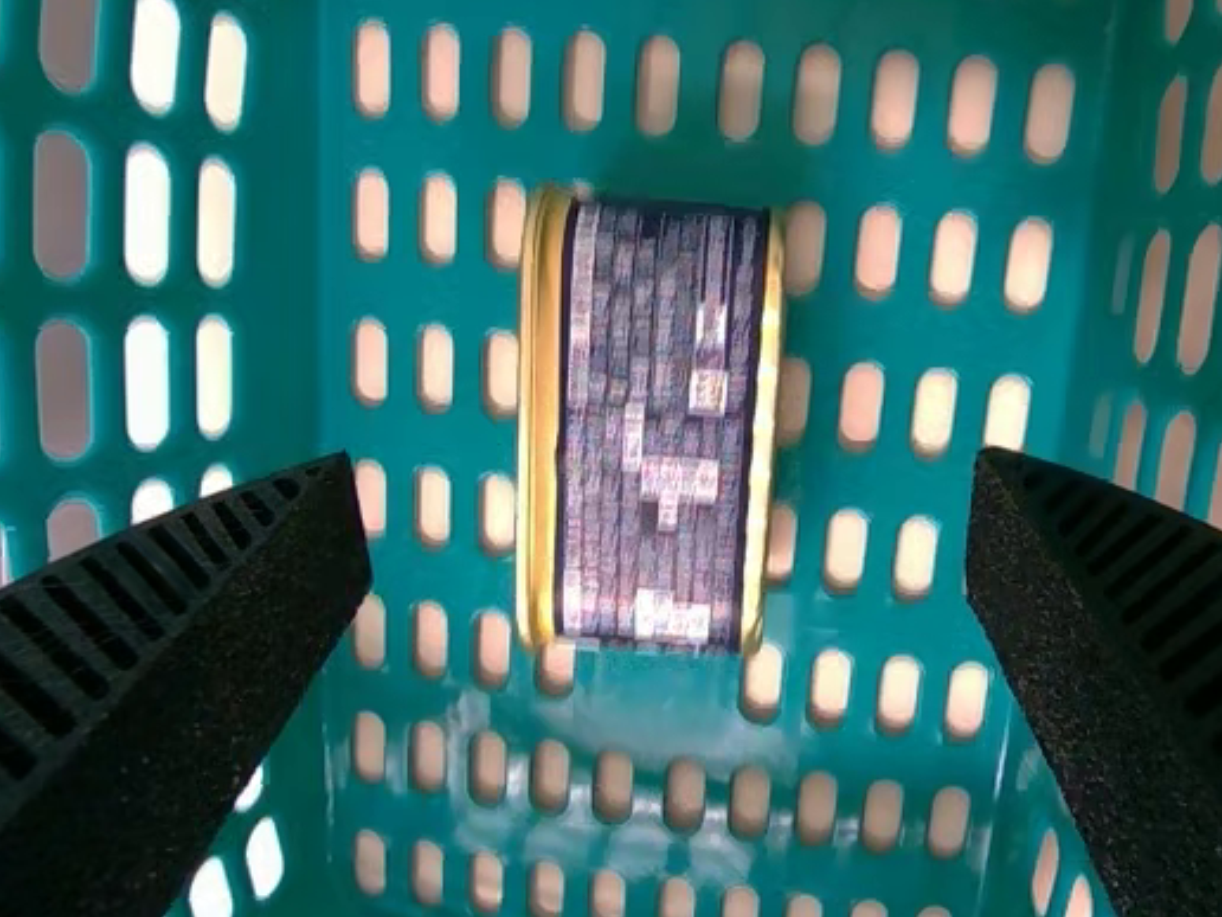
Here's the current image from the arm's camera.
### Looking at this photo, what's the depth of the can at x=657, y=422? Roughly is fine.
18 cm

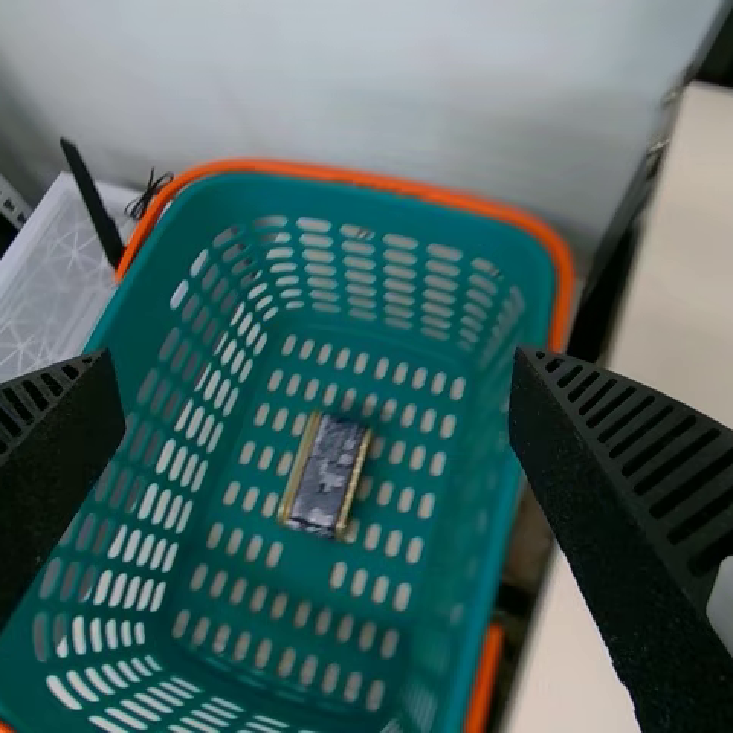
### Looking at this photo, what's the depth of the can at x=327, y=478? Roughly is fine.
47 cm

